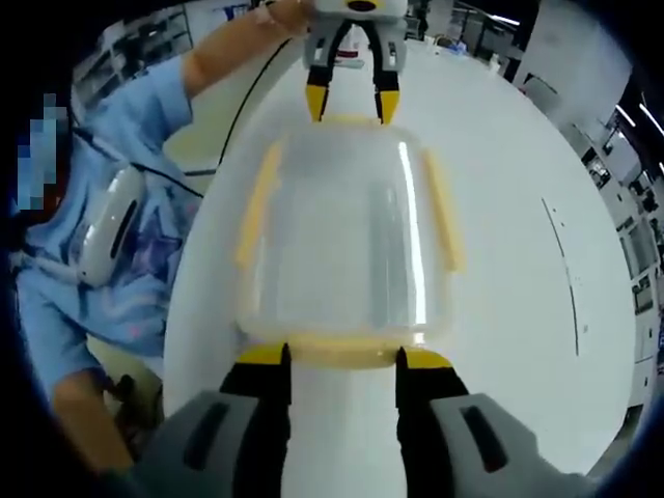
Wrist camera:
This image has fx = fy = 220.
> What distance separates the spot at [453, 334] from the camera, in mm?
186 mm
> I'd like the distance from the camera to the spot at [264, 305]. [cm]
18.9 cm
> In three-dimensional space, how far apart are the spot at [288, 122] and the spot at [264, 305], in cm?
30.5 cm
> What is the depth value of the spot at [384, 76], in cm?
16.2 cm
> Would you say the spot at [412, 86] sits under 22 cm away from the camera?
no
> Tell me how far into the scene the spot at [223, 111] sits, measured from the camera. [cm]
127.3 cm
